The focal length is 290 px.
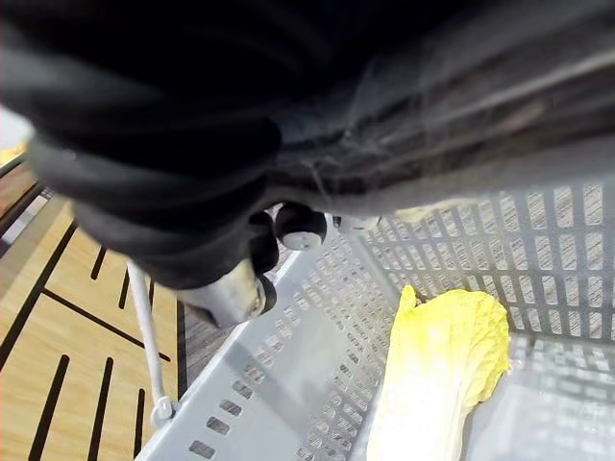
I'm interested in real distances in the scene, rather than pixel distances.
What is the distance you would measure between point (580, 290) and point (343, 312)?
0.561 ft

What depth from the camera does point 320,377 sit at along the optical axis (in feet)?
0.815

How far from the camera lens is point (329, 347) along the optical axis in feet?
0.828

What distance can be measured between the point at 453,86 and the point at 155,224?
0.205 ft

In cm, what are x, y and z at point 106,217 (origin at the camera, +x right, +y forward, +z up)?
(-4.1, 6.1, 0.5)

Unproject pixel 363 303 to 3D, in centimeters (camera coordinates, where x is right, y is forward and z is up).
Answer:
(6.1, 28.1, -5.9)

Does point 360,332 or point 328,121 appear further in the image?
point 360,332

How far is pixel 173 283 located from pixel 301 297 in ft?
0.503

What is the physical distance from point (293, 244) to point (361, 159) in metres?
0.046

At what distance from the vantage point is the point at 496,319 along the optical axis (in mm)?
235

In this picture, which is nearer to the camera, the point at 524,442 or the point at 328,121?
the point at 328,121

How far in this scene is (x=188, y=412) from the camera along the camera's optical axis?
17.3 centimetres

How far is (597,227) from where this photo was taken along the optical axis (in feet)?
0.570

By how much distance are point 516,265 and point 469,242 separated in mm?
36

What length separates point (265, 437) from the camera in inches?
8.21

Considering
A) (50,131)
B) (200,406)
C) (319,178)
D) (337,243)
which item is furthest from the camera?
(337,243)

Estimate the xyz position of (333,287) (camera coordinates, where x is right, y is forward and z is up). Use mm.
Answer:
(28, 248, -38)

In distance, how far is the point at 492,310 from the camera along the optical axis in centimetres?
23.6

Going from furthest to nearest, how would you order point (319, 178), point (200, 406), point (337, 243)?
point (337, 243) → point (200, 406) → point (319, 178)

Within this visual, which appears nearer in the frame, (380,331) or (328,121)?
(328,121)

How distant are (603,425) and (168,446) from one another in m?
0.295

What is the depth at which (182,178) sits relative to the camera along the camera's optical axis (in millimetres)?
55

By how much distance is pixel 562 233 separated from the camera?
0.605 feet
